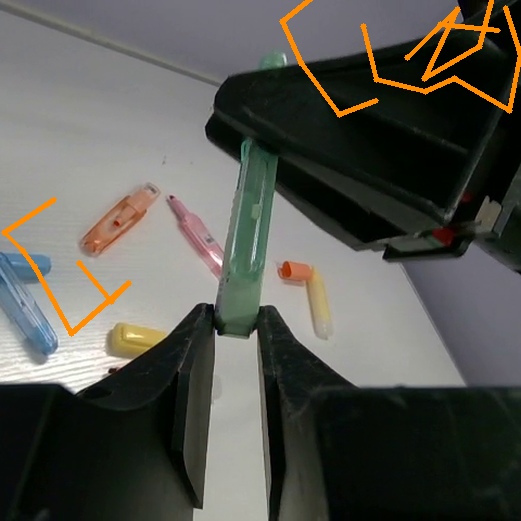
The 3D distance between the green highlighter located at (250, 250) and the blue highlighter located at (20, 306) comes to 24.7 cm.
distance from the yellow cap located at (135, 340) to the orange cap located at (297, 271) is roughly 24.9 cm
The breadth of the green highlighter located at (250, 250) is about 1.2 cm.
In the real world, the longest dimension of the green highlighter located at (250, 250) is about 6.0 cm.
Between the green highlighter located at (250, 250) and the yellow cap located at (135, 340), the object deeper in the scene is the yellow cap.
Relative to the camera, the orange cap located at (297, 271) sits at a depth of 53.8 cm.
